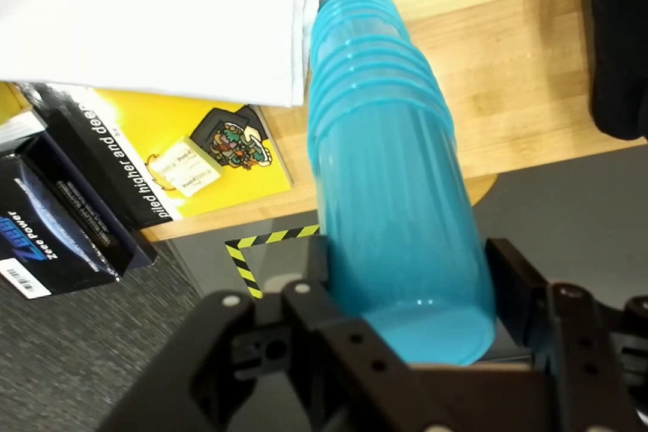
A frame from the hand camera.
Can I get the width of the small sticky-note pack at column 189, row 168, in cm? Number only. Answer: 5.2
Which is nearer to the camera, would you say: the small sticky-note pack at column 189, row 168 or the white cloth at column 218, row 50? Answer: white cloth
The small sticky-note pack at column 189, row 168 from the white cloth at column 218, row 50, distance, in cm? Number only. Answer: 13.0
